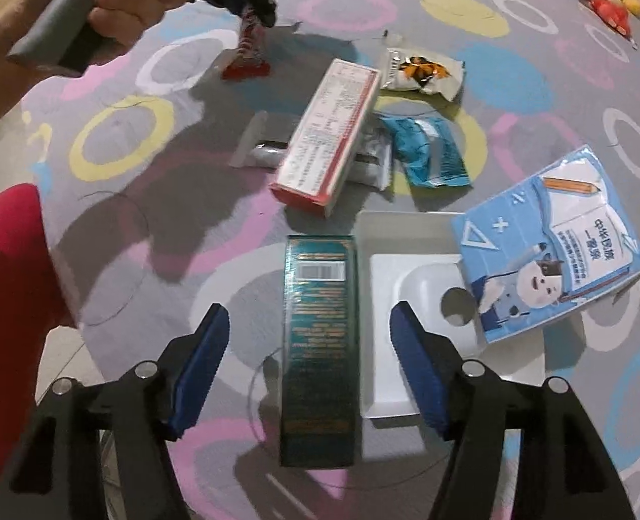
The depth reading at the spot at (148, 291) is 17.3 centimetres.
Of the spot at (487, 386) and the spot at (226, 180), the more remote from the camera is the spot at (226, 180).
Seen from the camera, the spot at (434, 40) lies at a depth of 23.0 centimetres.
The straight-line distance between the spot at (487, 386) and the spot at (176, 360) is 8.6 centimetres.
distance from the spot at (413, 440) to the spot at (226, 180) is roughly 19.4 centimetres
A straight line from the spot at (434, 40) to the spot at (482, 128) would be 11.5 centimetres long.
